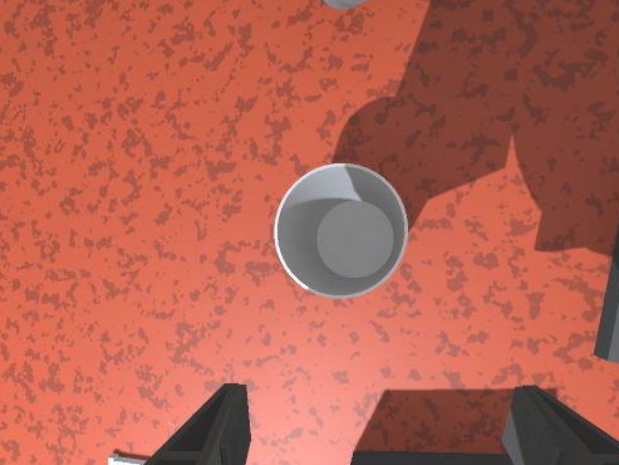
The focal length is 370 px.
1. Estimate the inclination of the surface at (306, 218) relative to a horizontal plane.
83°
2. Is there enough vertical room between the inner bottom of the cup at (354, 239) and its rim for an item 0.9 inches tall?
Yes
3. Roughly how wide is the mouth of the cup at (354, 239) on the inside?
1.7 inches
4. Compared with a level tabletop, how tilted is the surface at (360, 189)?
83°
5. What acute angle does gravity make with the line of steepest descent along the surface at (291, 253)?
3°
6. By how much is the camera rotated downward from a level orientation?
75°
